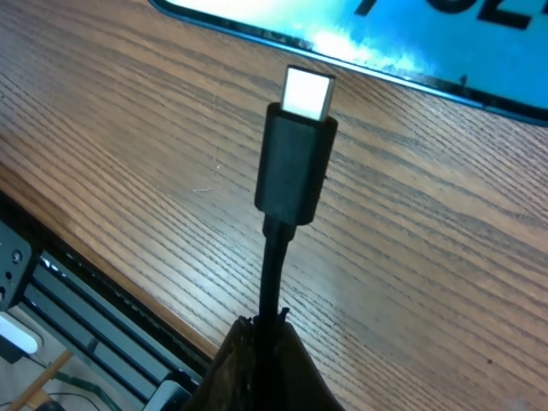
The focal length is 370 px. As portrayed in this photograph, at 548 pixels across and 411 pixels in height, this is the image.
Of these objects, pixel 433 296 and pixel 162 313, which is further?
pixel 162 313

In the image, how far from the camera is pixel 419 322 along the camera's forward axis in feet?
0.74

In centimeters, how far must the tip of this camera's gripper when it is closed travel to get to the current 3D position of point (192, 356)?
19.4

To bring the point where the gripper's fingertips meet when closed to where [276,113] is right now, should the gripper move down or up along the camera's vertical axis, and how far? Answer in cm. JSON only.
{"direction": "up", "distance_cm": 5.4}

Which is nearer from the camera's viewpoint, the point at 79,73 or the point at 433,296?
the point at 433,296

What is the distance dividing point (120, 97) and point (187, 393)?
207 millimetres

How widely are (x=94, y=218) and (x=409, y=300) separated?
22.7 cm

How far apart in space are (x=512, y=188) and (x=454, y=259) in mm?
49

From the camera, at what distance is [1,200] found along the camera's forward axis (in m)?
0.28

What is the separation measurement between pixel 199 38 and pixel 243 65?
0.03 meters

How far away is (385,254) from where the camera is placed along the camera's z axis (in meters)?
0.22

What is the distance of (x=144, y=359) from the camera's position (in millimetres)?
262

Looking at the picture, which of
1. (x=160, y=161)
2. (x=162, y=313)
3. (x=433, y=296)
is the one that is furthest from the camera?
(x=162, y=313)

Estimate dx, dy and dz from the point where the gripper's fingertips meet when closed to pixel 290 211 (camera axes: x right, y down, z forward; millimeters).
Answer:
(5, -33, -10)

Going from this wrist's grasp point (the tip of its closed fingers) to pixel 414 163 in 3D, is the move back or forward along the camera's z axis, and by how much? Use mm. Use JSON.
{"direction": "forward", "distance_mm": 115}

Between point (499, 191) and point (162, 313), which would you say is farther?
point (162, 313)

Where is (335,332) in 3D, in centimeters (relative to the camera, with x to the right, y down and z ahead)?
(4.0, 8.3, 24.3)

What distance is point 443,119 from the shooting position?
20.2 centimetres

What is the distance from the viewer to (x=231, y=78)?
228mm

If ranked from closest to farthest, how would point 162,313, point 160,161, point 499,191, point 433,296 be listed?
point 499,191, point 433,296, point 160,161, point 162,313

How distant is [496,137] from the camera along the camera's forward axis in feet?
0.65

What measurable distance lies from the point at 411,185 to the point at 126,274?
0.689 feet

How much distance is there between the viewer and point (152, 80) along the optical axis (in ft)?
0.79

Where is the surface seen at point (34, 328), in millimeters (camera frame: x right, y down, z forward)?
(-924, 474, 1415)

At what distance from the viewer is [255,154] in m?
0.23

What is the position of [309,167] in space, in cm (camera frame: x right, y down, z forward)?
(0.8, -0.8, 8.0)
